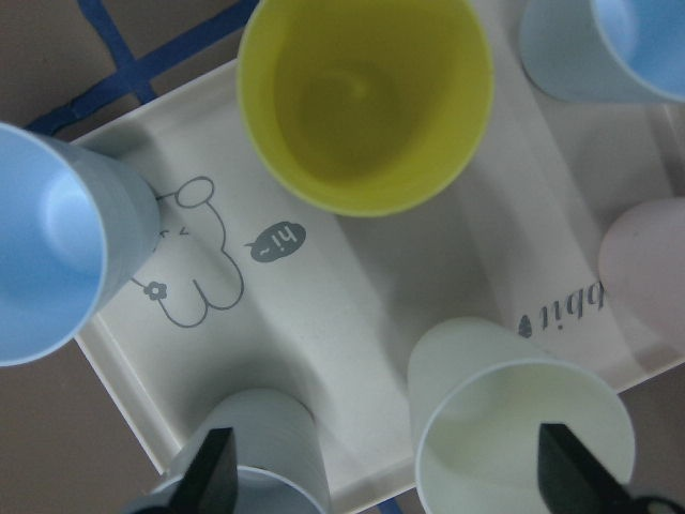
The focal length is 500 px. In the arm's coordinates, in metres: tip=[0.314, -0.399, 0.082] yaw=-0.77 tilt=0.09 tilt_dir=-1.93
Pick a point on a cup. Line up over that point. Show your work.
Cup: pixel (484, 386)
Spot straight below the gripper: (364, 342)
Error right in the image: about 0.060 m
Error up in the image: about -0.024 m
Image right, in the arm's axes = (cos(yaw), sin(yaw)) = (cos(-0.77), sin(-0.77)) = (0.718, -0.696)
Image up, in the arm's axes = (-sin(yaw), cos(yaw)) = (0.696, 0.718)
Move = error right * image right + error up * image up = 0.060 * (0.718, -0.696) + (-0.024) * (0.696, 0.718) = (0.026, -0.059) m
Target = tip + move = (0.314, -0.399) + (0.026, -0.059) = (0.340, -0.458) m
Distance to move = sqrt(0.026^2 + (-0.059)^2) = 0.064 m
Lined up before moving (within 0.02 m)? 0.064 >= 0.02, so no
